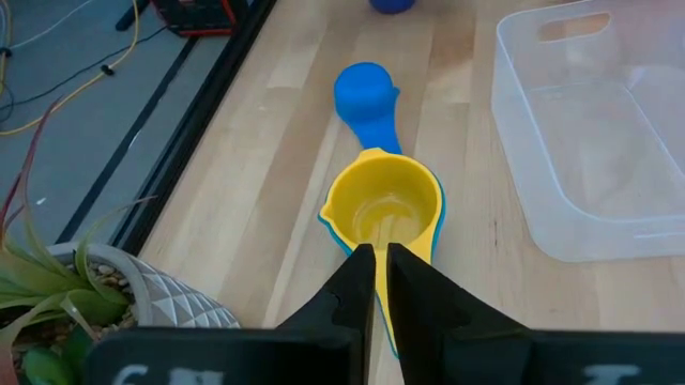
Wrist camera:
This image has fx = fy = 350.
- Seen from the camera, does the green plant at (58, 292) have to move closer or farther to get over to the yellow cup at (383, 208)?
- farther
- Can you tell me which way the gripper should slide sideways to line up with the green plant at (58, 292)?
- left
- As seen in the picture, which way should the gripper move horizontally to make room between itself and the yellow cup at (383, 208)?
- left
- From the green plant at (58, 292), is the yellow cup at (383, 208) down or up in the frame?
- up
